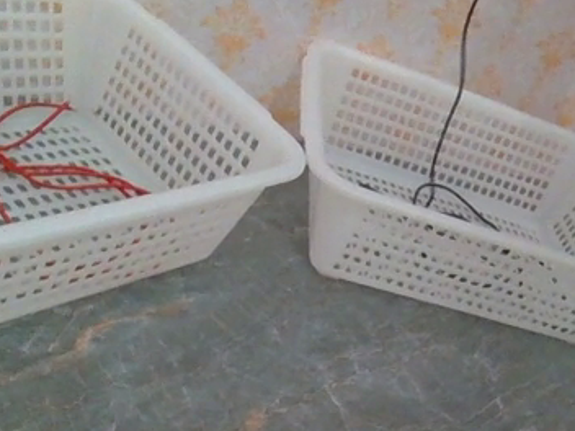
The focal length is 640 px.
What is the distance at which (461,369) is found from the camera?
475 millimetres

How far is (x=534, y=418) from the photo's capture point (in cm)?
45.8

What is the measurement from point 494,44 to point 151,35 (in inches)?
14.34

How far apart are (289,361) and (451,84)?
1.328 feet

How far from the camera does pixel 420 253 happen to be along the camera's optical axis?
46.8 centimetres

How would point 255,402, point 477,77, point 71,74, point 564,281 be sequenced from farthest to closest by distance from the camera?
1. point 477,77
2. point 71,74
3. point 564,281
4. point 255,402

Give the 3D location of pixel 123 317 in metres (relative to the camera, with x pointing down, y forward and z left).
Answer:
(0.066, 0.414, 0.104)

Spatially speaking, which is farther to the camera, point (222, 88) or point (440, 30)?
point (440, 30)

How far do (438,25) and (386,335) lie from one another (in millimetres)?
338

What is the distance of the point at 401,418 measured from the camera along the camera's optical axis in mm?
417

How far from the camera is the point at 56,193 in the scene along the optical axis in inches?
18.88

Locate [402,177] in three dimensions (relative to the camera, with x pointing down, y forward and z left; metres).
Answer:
(-0.039, 0.671, -0.121)

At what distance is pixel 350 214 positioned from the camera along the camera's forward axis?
1.454 ft

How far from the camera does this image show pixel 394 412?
1.375 feet

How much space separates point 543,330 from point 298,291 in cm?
22.0

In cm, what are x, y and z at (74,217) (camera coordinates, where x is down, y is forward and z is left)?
(0.2, 31.3, 10.0)

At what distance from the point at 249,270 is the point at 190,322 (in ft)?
0.256

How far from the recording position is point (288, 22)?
609mm

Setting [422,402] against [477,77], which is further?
[477,77]

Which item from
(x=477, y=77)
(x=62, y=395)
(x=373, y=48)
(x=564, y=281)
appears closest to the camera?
(x=62, y=395)

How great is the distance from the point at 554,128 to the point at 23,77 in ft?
1.658

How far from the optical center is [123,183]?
48.6cm
